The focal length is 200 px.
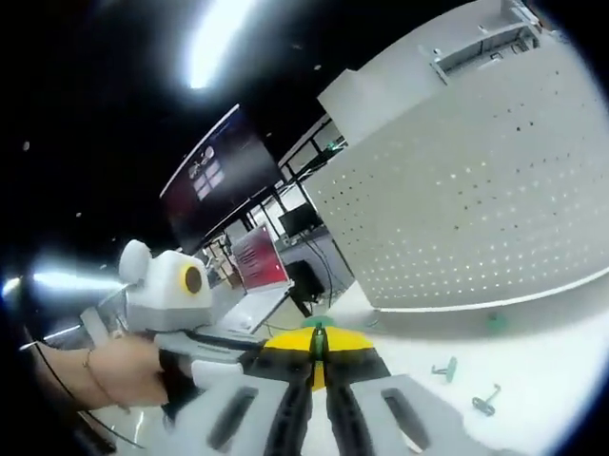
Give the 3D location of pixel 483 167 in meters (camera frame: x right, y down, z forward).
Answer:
(0.228, -0.090, 0.194)

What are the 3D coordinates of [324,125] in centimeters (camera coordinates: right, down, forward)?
(13.9, -213.0, 357.3)

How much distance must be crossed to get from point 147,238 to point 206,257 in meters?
1.719

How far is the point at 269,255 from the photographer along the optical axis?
73.2cm

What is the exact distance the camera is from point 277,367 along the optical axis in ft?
0.212

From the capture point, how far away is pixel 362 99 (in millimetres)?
2320

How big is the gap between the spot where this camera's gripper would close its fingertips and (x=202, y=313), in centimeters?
11.3

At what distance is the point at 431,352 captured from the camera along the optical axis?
0.266 meters

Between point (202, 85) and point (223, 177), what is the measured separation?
1.915 meters

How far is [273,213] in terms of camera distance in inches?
226.98

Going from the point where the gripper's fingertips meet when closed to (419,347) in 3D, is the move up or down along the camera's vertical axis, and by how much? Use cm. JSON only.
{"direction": "down", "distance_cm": 15.7}

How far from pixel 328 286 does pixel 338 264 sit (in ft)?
1.226

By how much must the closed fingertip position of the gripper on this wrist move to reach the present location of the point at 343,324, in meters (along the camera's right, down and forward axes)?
(0.061, 0.197, 0.388)

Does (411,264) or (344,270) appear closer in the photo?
(411,264)

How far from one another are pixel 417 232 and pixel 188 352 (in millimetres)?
348

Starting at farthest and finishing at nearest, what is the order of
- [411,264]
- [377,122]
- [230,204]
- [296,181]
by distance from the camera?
[296,181]
[377,122]
[230,204]
[411,264]

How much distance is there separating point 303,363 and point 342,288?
8.850 feet

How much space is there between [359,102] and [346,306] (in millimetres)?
2774

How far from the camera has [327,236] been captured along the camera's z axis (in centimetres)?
250.8

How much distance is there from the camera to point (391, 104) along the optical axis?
2.138 m

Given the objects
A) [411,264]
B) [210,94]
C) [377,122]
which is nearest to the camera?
[411,264]

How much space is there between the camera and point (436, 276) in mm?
325

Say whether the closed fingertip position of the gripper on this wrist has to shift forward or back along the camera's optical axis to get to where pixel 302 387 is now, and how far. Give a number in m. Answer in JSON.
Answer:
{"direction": "back", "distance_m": 0.072}

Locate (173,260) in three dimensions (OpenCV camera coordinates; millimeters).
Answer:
(-109, 21, 124)

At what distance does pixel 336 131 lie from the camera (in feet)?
11.676

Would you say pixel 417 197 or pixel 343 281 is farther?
pixel 343 281

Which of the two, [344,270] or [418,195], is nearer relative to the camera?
[418,195]
